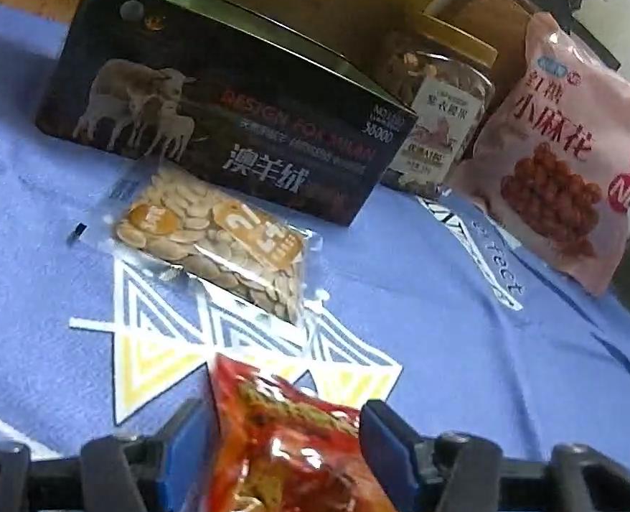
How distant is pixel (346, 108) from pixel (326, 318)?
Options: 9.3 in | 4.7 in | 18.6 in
4.7 in
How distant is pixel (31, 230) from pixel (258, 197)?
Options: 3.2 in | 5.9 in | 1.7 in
5.9 in
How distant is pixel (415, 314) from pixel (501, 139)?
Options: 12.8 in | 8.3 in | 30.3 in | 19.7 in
12.8 in
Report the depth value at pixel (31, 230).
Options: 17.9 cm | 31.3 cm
17.9 cm
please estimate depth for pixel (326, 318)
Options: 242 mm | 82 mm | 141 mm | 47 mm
242 mm
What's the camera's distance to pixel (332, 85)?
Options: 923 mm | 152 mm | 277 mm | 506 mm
277 mm
